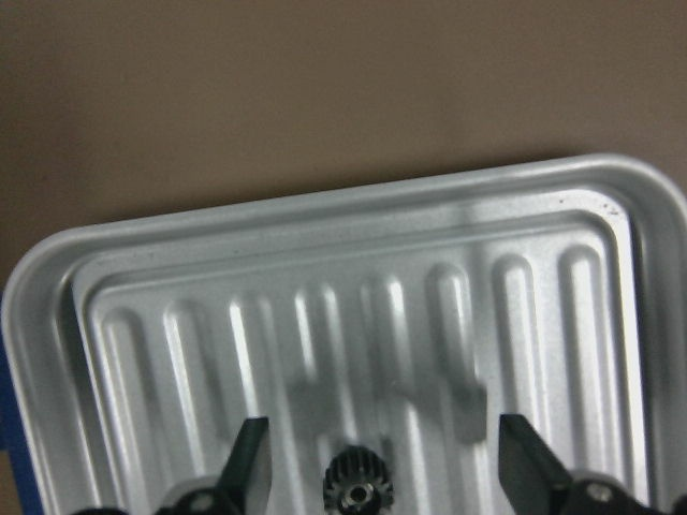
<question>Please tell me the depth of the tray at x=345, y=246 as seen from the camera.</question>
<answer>15 centimeters.</answer>
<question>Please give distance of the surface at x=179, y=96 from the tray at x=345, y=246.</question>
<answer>7 centimeters.</answer>
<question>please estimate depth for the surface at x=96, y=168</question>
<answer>15 centimeters.</answer>
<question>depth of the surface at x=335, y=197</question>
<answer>14 centimeters.</answer>
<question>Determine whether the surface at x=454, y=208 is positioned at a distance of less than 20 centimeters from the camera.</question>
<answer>Yes.</answer>
